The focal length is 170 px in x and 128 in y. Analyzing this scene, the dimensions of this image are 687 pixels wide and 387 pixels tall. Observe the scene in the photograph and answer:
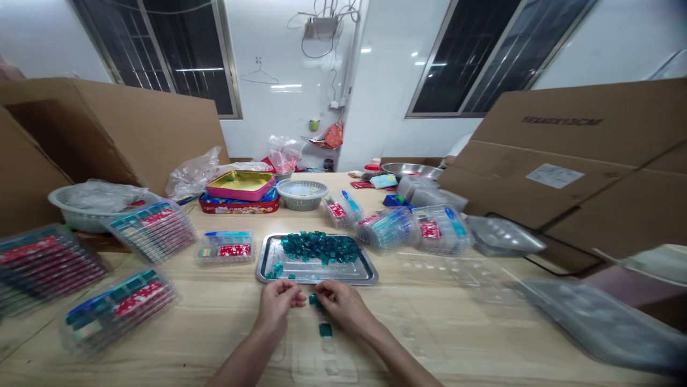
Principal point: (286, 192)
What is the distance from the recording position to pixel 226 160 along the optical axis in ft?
4.036

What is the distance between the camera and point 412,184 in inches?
31.04

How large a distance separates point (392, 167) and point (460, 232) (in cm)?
84.5

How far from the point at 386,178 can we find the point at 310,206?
551mm

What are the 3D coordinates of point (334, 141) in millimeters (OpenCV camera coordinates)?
(492, -703, 1725)

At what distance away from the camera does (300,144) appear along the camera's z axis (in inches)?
37.98

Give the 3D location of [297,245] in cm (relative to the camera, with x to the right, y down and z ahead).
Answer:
(3.4, 21.6, 52.2)

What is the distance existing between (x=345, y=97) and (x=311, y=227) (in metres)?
1.680

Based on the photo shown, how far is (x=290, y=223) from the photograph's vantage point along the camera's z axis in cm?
67.6

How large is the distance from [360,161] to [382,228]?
1610mm

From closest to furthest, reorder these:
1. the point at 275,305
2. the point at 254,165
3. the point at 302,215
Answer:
1. the point at 275,305
2. the point at 302,215
3. the point at 254,165

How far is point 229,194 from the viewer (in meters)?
0.691

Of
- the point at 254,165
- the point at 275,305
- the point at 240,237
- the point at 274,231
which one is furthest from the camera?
the point at 254,165

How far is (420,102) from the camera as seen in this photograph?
1931 mm

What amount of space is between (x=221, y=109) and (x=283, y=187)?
1.826m

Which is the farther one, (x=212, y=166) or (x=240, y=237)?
(x=212, y=166)

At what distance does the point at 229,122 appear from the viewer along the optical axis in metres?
1.956

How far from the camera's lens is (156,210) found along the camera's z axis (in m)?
0.465

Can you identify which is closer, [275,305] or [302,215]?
[275,305]

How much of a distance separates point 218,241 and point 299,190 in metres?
0.457

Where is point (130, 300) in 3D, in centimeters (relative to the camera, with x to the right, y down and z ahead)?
(-30.6, 27.7, 32.7)

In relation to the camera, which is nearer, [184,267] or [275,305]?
[275,305]

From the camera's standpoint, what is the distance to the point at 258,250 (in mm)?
527
